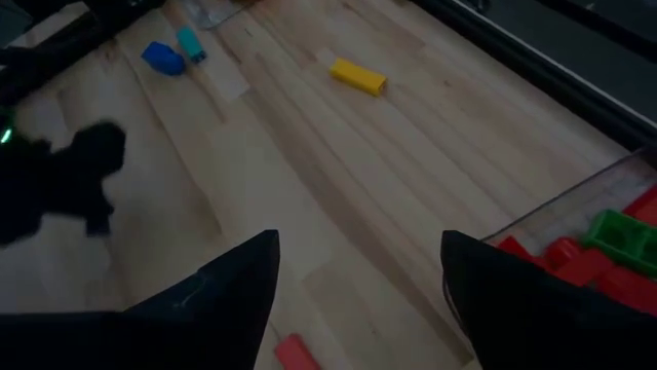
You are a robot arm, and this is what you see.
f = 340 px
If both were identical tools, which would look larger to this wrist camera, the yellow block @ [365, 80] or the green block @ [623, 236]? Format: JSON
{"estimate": "the green block"}
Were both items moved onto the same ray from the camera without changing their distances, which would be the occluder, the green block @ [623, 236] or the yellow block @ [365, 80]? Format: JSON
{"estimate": "the green block"}
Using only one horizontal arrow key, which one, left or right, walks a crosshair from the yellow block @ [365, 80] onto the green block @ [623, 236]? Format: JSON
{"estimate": "right"}
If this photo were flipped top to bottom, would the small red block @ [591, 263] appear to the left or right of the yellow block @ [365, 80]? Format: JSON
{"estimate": "right"}
